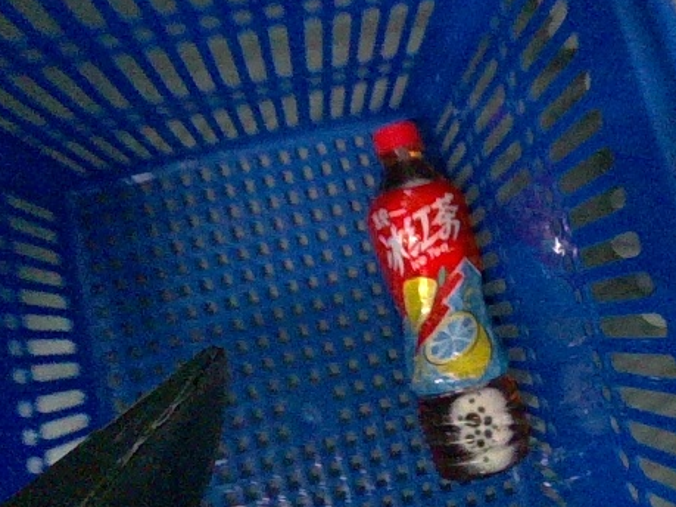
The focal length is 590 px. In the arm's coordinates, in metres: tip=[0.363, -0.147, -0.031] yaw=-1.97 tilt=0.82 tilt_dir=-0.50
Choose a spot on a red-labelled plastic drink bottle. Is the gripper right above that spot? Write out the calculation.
Red-labelled plastic drink bottle: at (472, 414)
Spot straight below the gripper: (375, 400)
Gap right in the picture: about 0.053 m
Gap up in the picture: about -0.008 m
Picture right, in the arm's axes = (cos(yaw), sin(yaw)) = (cos(-1.97), sin(-1.97)) = (-0.389, -0.921)
Picture up, in the arm's axes = (-sin(yaw), cos(yaw)) = (0.921, -0.389)
Move = gap right * picture right + gap up * picture up = 0.053 * (-0.389, -0.921) + (-0.008) * (0.921, -0.389) = (-0.028, -0.046) m
Goal = tip + move = (0.363, -0.147) + (-0.028, -0.046) = (0.335, -0.193) m
Length of the move = sqrt((-0.028)^2 + (-0.046)^2) = 0.054 m
Lined up (within 0.02 m)? 0.054 >= 0.02, so no
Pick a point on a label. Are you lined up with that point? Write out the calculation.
Label: at (420, 224)
Spot straight below the gripper: (375, 400)
Gap right in the picture: about 0.020 m
Gap up in the picture: about 0.100 m
Picture right, in the arm's axes = (cos(yaw), sin(yaw)) = (cos(-1.97), sin(-1.97)) = (-0.389, -0.921)
Picture up, in the arm's axes = (-sin(yaw), cos(yaw)) = (0.921, -0.389)
Move = gap right * picture right + gap up * picture up = 0.020 * (-0.389, -0.921) + 0.100 * (0.921, -0.389) = (0.084, -0.057) m
Goal = tip + move = (0.363, -0.147) + (0.084, -0.057) = (0.447, -0.204) m
Length of the move = sqrt(0.084^2 + (-0.057)^2) = 0.102 m
Lined up (within 0.02 m)? 0.102 >= 0.02, so no
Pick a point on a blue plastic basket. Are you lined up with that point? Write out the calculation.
Blue plastic basket: at (177, 55)
Spot straight below the gripper: (375, 400)
Gap right in the picture: about -0.110 m
Gap up in the picture: about 0.157 m
Picture right, in the arm's axes = (cos(yaw), sin(yaw)) = (cos(-1.97), sin(-1.97)) = (-0.389, -0.921)
Picture up, in the arm's axes = (-sin(yaw), cos(yaw)) = (0.921, -0.389)
Move = gap right * picture right + gap up * picture up = -0.110 * (-0.389, -0.921) + 0.157 * (0.921, -0.389) = (0.187, 0.040) m
Goal = tip + move = (0.363, -0.147) + (0.187, 0.040) = (0.550, -0.107) m
Length of the move = sqrt(0.187^2 + 0.040^2) = 0.191 m
Lined up (within 0.02 m)? 0.191 >= 0.02, so no
